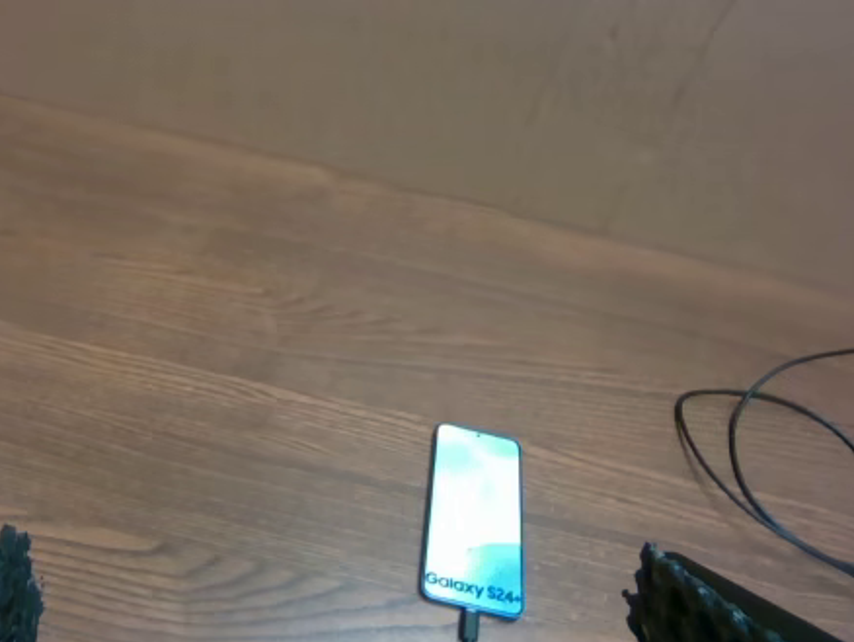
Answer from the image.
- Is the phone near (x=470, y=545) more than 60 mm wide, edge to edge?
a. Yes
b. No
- a
